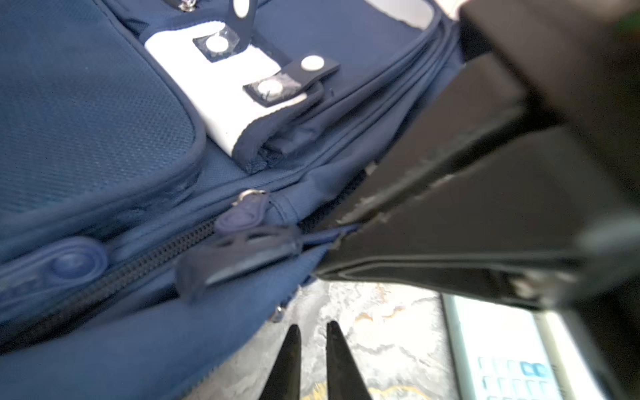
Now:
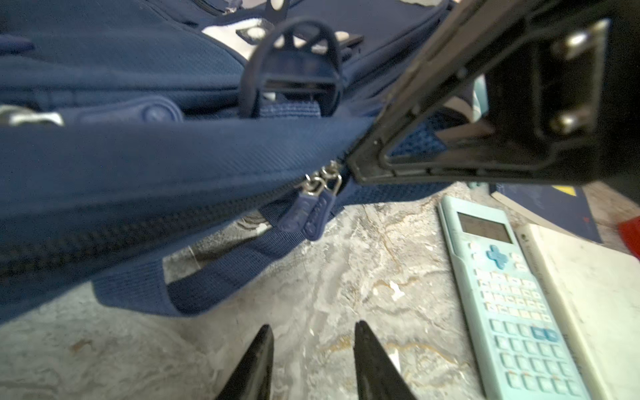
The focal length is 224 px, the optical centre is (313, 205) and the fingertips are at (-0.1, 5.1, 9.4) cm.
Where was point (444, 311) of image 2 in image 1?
[430, 345]
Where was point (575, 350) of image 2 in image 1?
[564, 384]
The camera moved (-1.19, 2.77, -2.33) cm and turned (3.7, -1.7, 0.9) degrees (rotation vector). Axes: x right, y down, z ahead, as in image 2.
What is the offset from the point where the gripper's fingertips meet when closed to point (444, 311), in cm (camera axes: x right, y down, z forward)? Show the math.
Match in image 1: (430, 345)
Lens distortion: small
With the camera's turn undone = (430, 345) rotated by (-3.7, 1.7, -0.9) degrees = (447, 367)
Disparity in y = 367 - 311 = 56 px
Pixels from centre = 367 - 205 = 162 px
Depth = (focal length * move down - pixels from centre * move ahead) / disparity = (224 * 2.77 - 162 * (-2.33)) / 56 = (620.48 - (-377.46)) / 56 = 997.94 / 56 = 17.8 cm
Right of the camera ~ 10.4 cm
Down from the camera ~ 7.9 cm
Offset = (right, down, depth) - fingertips = (10.4, 7.9, 17.8) - (-0.1, 5.1, 9.4) = (10.5, 2.8, 8.4) cm
Between the fingers? no
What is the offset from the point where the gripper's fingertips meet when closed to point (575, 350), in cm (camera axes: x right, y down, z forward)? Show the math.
Match in image 1: (564, 384)
Lens distortion: small
With the camera's turn undone = (564, 384) rotated by (-3.7, 1.7, -0.9) degrees = (598, 412)
Disparity in y = 412 - 350 = 62 px
Pixels from centre = 412 - 205 = 207 px
Depth = (focal length * move down - pixels from centre * move ahead) / disparity = (224 * 2.77 - 207 * (-2.33)) / 62 = (620.48 - (-482.31)) / 62 = 1102.79 / 62 = 17.8 cm
Right of the camera ~ 20.9 cm
Down from the camera ~ 10.8 cm
Offset = (right, down, depth) - fingertips = (20.9, 10.8, 17.8) - (-0.1, 5.1, 9.4) = (21.0, 5.7, 8.4) cm
Between the fingers? no
